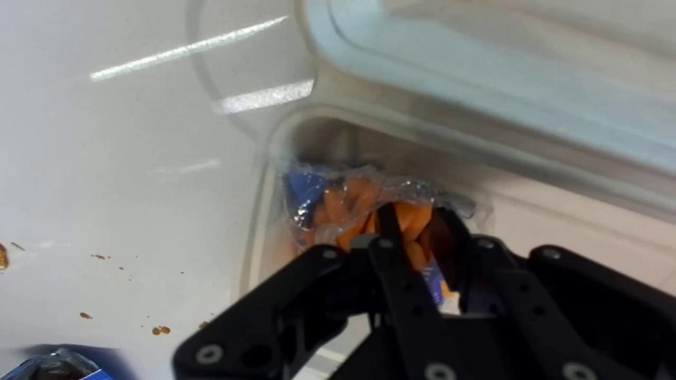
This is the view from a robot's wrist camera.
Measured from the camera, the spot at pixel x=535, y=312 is 8.8 centimetres away.
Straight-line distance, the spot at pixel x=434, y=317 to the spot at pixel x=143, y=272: 25.1 centimetres.
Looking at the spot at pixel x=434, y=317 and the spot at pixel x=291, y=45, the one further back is the spot at pixel x=291, y=45.
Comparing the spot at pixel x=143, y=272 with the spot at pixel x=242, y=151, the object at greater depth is the spot at pixel x=143, y=272.
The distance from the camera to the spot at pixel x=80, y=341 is 34.8 centimetres.
